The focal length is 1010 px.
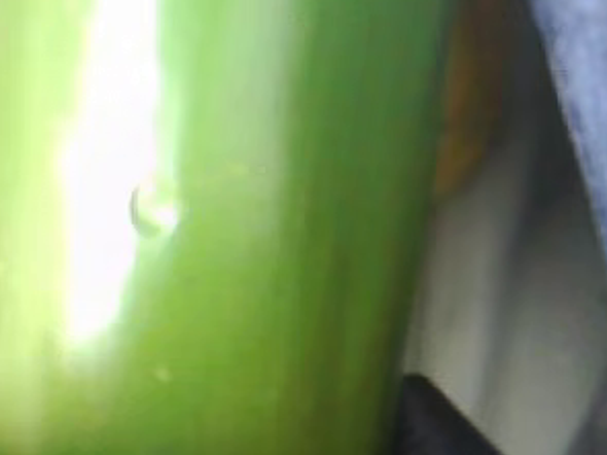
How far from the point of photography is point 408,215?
9.6cm

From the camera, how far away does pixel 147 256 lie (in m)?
0.084

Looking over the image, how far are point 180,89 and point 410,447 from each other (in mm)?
43

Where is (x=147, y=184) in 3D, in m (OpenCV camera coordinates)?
(-0.013, -0.004, 0.082)

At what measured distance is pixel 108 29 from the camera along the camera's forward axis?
0.081 meters

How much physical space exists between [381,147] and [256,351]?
0.82 inches

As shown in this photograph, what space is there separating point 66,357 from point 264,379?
0.057 feet

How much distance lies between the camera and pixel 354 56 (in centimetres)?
8.6

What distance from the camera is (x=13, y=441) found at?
8.9cm

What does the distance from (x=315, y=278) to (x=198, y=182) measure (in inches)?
0.55

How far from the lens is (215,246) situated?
3.31 inches

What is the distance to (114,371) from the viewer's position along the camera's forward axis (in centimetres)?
8.6

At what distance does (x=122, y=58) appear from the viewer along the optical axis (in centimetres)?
8.1

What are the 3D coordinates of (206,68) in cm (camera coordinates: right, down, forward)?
(-0.8, -1.3, 8.1)

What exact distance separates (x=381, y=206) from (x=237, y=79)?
19 millimetres

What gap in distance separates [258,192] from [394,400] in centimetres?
3.0

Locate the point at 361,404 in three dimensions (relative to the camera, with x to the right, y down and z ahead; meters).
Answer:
(0.005, 0.016, 0.096)

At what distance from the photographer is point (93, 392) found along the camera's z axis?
0.283 feet
